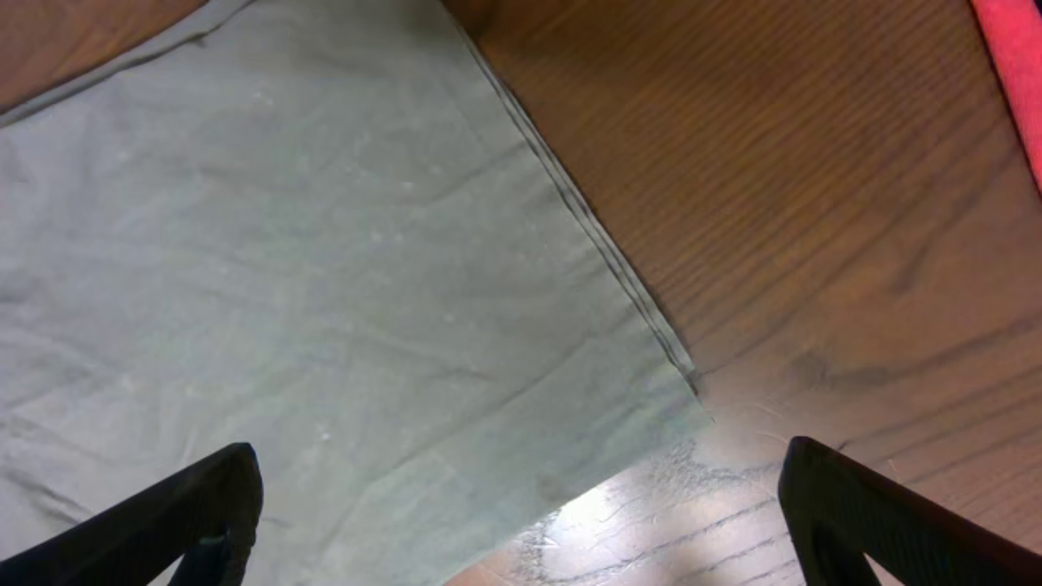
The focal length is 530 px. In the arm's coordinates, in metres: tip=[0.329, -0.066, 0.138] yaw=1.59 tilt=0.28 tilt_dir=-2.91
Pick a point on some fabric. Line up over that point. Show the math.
Fabric: at (319, 279)
Going straight down, the gripper lands at: (537, 316)
Error right in the image ~ -0.102 m
Error up in the image ~ 0.017 m
Image right, in the arm's axes = (cos(yaw), sin(yaw)) = (cos(1.59), sin(1.59)) = (-0.019, 1.000)
Image up, in the arm's axes = (-sin(yaw), cos(yaw)) = (-1.000, -0.019)
Move = error right * image right + error up * image up = -0.102 * (-0.019, 1.000) + 0.017 * (-1.000, -0.019) = (-0.015, -0.102) m
New position = tip + move = (0.329, -0.066) + (-0.015, -0.102) = (0.314, -0.168) m
Length of the move = sqrt((-0.015)**2 + (-0.102)**2) = 0.103 m
Lined up already (within 0.02 m)? 0.103 >= 0.02, so no
